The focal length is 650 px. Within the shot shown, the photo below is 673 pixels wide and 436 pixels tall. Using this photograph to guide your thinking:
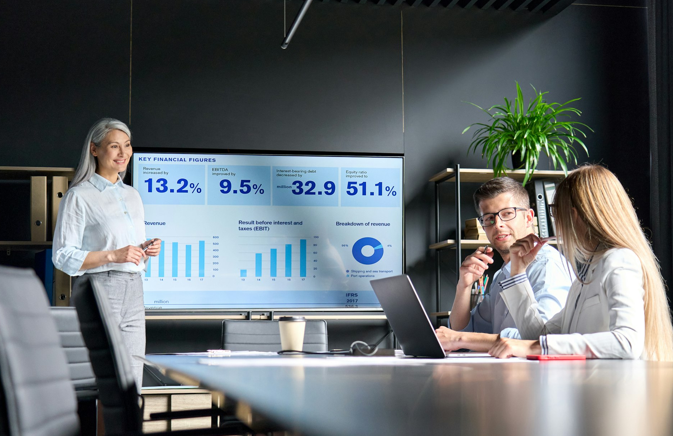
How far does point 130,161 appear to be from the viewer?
4356mm

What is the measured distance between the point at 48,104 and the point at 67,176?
0.58 metres

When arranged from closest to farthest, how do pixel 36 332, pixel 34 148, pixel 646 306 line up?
1. pixel 36 332
2. pixel 646 306
3. pixel 34 148

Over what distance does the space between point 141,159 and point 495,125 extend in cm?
248

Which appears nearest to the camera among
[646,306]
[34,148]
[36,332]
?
[36,332]

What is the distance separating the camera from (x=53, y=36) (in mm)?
4471

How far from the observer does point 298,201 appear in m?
4.50

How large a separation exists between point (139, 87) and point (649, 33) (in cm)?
371

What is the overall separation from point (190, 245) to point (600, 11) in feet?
11.7

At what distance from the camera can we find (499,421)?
406mm

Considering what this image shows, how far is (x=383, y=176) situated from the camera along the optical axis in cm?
458

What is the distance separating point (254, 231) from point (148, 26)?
1634 mm

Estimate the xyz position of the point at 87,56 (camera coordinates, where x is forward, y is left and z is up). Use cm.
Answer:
(449, 172, 111)

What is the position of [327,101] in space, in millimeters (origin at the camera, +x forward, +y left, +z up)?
(4705, 63, 844)

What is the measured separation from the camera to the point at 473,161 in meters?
4.73

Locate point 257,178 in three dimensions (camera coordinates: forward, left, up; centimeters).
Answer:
(448, 55, 27)

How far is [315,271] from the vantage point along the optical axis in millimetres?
4458

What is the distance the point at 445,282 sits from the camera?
462cm

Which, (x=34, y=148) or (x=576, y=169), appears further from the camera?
(x=34, y=148)

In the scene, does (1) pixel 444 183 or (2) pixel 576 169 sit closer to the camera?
(2) pixel 576 169

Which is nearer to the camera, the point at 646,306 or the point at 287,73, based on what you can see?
the point at 646,306

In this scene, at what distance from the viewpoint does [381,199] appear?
4.56 m

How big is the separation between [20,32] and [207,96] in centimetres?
131
